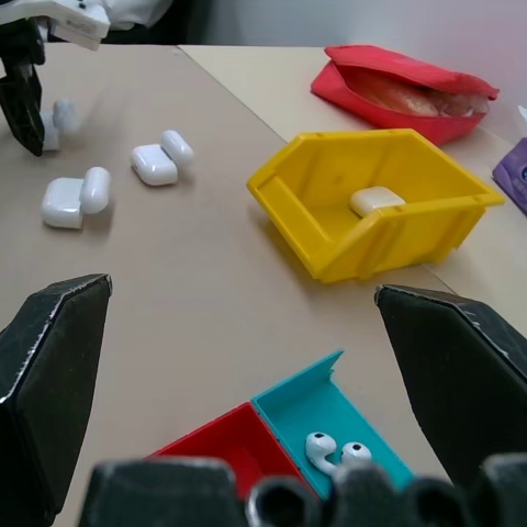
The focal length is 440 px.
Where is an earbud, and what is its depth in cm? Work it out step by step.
Location: (322, 445)
Endpoints: (321, 433), (321, 470)
Size in the image = 470 - 433 = 37 px
Real size ~ 1.9 cm
Depth = focal length * real size / size in the image = 440 * 1.9 / 37 = 22.6 cm
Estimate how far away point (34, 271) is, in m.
0.301
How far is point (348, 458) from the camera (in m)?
0.235
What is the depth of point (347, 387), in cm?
27.9
